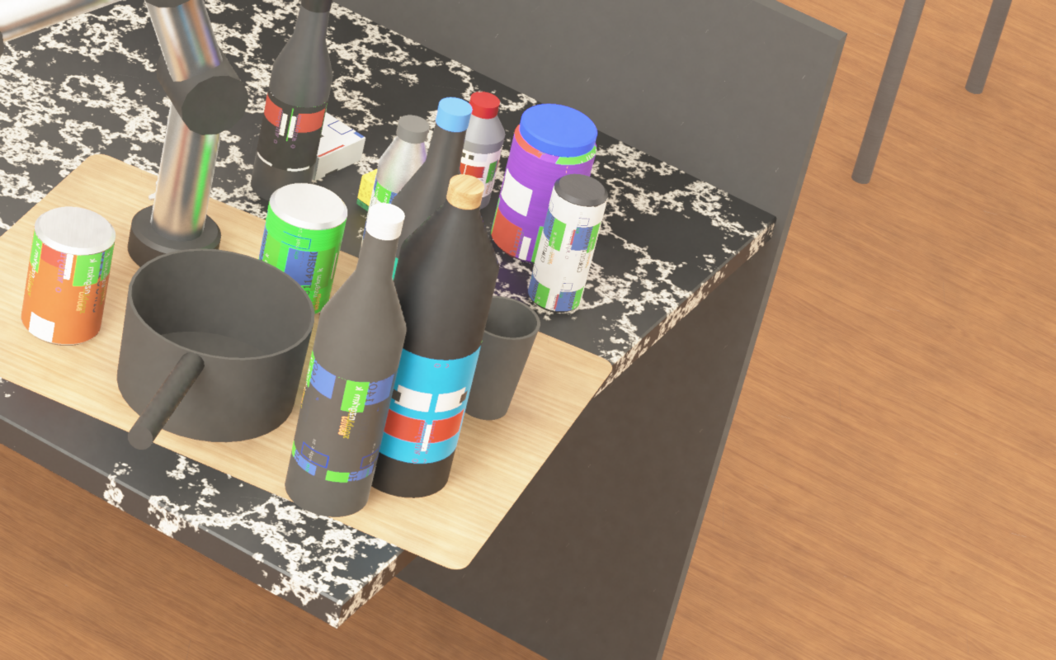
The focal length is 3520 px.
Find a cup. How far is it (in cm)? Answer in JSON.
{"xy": [502, 357], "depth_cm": 322.5}
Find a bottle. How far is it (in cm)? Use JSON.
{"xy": [351, 379], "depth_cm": 302.5}
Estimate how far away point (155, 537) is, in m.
4.129
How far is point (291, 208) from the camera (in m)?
3.297
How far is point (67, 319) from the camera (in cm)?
321.4
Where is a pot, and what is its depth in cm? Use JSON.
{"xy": [217, 323], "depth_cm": 328.6}
